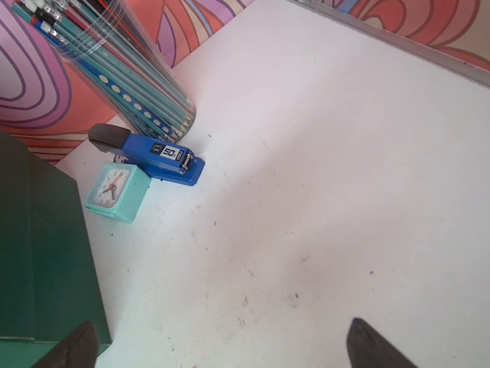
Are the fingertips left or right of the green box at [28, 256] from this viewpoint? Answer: right
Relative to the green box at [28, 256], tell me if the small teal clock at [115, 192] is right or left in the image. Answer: right
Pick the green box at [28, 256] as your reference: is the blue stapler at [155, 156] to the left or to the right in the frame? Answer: right
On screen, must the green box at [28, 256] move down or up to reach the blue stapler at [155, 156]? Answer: up
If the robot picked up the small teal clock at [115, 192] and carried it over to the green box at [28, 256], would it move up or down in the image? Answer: down
